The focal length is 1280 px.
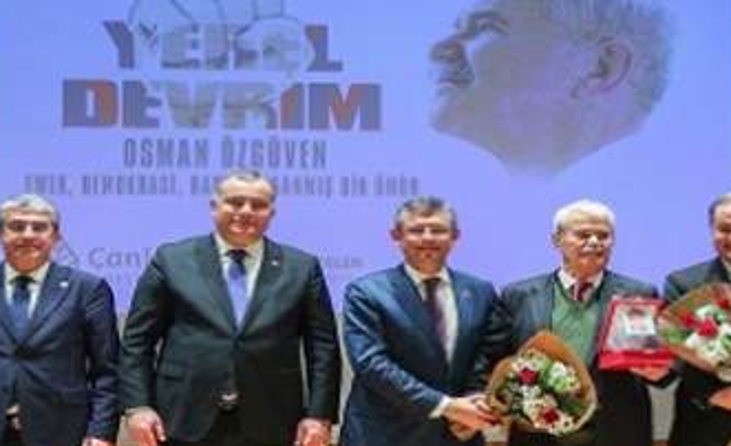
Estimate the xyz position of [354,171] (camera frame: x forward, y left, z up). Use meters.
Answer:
(6.31, 0.05, 0.25)

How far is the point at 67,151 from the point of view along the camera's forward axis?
6.25 metres

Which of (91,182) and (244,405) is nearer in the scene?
(244,405)

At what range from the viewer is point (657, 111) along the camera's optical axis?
6.52 meters

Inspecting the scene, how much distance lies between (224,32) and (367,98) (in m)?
0.77

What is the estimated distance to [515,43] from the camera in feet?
21.4

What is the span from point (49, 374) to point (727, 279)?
2.06 metres

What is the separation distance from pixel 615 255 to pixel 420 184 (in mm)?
1024

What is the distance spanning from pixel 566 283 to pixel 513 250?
2441mm

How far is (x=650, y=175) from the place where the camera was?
21.1ft

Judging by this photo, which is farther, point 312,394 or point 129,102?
point 129,102

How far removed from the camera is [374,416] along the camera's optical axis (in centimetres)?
380

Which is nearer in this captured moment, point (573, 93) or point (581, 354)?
point (581, 354)

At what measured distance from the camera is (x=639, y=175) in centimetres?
643

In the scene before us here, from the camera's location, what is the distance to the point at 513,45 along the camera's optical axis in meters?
6.53

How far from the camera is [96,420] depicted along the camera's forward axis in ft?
12.5

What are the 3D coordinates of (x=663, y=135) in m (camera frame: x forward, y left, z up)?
(6.50, -1.52, 0.44)

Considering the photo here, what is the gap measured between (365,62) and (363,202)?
71cm

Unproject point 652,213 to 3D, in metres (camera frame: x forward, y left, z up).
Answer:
(6.40, -1.45, 0.05)

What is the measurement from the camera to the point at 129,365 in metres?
3.84

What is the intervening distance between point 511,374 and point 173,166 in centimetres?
301
